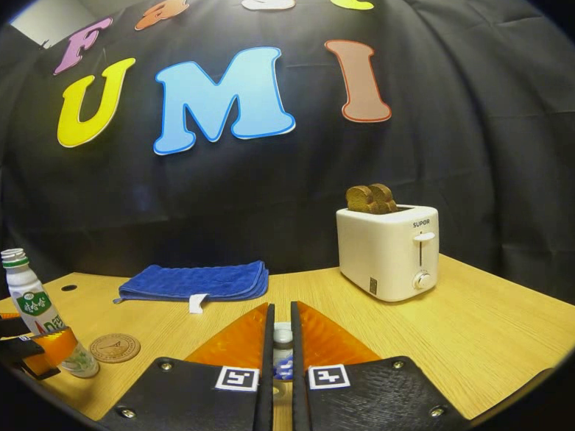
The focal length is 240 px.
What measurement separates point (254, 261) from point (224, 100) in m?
0.46

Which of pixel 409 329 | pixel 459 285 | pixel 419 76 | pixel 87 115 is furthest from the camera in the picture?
pixel 419 76

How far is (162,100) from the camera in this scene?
47.8 centimetres

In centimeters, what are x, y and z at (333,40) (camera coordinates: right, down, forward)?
(15.3, -61.3, 52.3)

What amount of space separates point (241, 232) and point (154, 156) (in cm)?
31.0

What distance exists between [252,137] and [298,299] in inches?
16.09

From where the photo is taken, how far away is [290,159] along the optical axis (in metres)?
0.53

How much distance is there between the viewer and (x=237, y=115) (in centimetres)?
50.5

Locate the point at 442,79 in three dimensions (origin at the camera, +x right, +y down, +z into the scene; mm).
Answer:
(501, -476, 498)

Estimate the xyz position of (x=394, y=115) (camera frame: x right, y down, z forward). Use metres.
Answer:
(0.306, -0.313, 0.556)

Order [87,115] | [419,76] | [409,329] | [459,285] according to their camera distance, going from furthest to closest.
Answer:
[419,76], [87,115], [459,285], [409,329]

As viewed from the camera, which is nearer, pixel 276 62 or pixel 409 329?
pixel 409 329

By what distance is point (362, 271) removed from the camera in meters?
0.38

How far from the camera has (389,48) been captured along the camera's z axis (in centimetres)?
54.1

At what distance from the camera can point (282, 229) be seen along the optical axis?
1.820ft

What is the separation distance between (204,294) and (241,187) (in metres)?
0.28

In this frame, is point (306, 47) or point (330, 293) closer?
point (330, 293)

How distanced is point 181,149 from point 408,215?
501 mm

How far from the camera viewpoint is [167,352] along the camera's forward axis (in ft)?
0.77

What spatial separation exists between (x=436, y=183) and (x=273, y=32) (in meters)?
0.70

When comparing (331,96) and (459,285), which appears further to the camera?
(331,96)

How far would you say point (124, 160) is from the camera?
48.6 cm

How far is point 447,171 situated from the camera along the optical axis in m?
0.54
